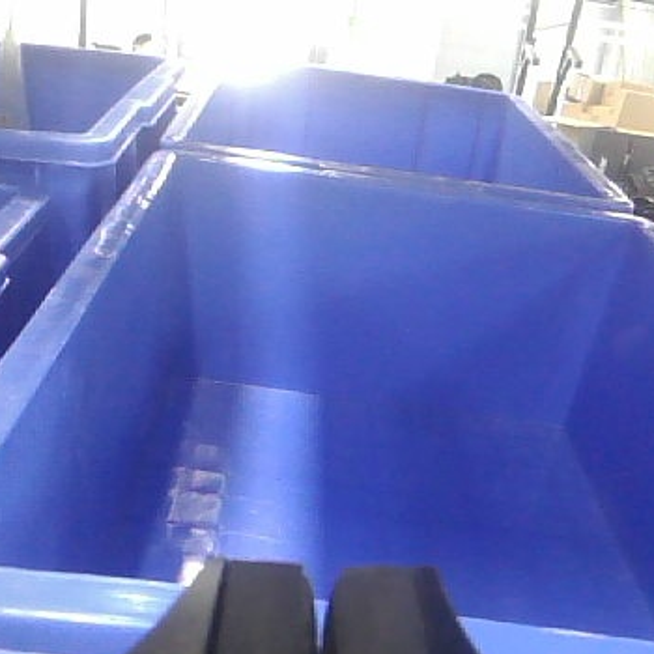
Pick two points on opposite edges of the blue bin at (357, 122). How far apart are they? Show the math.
Actual size ≈ 34.7 cm
Opposite edges: (189, 99), (580, 154)
Size in pixels = √((580 - 189)² + (154 - 99)²) = 395 px
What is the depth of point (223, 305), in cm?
66.3
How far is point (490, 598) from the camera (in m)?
0.514
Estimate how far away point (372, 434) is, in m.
0.661
